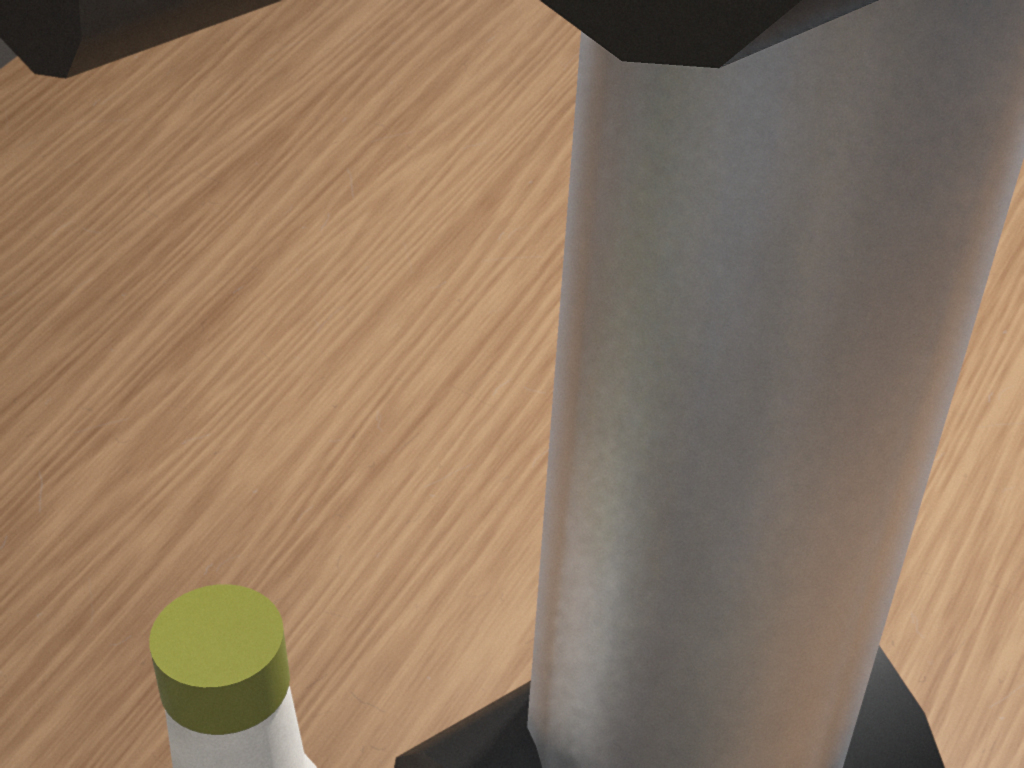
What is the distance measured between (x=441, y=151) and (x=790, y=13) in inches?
28.31

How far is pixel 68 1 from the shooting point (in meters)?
0.422

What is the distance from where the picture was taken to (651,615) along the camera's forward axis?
1.308ft

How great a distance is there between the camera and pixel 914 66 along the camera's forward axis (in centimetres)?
29.1

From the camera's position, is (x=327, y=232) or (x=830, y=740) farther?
(x=327, y=232)

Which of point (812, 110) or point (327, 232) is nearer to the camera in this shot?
point (812, 110)

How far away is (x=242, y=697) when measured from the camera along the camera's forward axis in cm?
42.4

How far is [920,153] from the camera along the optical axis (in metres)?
0.305

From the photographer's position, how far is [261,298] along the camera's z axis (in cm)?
87.7

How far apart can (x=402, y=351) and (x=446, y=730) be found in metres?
0.352

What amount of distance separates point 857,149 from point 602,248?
5.9 centimetres

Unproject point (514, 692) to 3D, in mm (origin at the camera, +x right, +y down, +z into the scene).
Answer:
(1, 84, 523)

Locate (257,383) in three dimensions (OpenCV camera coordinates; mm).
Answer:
(-111, 0, 834)

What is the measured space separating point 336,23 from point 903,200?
774 mm

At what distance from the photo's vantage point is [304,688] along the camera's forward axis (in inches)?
27.97

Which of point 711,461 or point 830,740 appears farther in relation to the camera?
point 830,740

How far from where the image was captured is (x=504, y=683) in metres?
0.711

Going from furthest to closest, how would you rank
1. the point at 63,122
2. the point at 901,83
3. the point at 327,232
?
1. the point at 63,122
2. the point at 327,232
3. the point at 901,83

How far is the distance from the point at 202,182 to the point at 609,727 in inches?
22.33

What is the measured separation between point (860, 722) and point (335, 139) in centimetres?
54.9

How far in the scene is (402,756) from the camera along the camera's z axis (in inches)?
20.01

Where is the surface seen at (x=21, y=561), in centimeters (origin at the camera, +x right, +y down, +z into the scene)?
(-19.4, 7.0, 75.9)

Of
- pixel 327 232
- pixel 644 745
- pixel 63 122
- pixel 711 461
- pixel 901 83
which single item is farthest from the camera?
pixel 63 122
